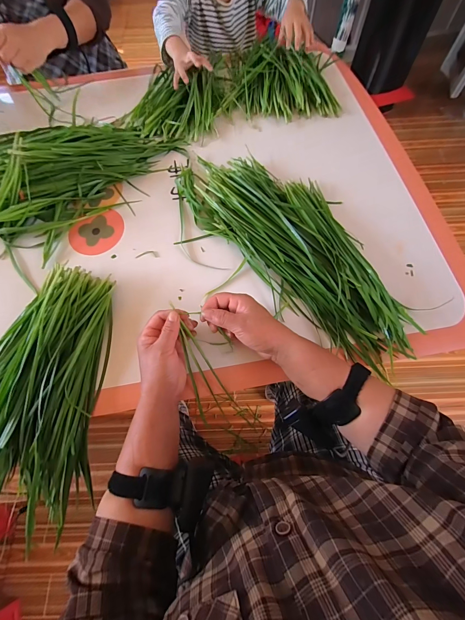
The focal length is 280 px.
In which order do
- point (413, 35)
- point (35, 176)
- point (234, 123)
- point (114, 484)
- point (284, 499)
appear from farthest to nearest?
point (413, 35)
point (234, 123)
point (35, 176)
point (114, 484)
point (284, 499)

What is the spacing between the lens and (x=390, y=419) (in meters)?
0.299

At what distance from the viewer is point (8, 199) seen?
448 millimetres

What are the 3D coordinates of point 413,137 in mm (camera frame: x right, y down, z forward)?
(1055, -1003, 1609)

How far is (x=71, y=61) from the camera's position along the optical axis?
741mm

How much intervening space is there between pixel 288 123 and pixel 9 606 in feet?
4.864

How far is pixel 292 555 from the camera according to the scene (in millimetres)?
215

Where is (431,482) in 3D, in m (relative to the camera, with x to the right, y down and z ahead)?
(0.177, 0.154, 0.246)

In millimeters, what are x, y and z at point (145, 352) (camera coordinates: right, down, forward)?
(-107, 52, 339)

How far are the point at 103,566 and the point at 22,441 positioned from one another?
0.604 ft

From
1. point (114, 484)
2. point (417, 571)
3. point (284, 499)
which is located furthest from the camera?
point (114, 484)

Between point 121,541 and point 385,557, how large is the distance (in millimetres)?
228

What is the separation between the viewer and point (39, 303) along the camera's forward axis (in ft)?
1.248

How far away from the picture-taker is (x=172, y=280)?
443 millimetres

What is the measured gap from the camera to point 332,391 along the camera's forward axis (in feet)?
1.052

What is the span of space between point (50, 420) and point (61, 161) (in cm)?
41.3

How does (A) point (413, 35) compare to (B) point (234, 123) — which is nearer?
(B) point (234, 123)

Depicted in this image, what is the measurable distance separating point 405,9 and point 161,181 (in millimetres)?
1523

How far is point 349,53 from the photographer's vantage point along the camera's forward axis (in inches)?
61.61

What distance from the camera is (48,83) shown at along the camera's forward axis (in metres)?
0.616

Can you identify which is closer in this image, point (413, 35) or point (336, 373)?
point (336, 373)

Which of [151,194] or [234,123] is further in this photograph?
[234,123]

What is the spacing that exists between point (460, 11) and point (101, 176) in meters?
2.280
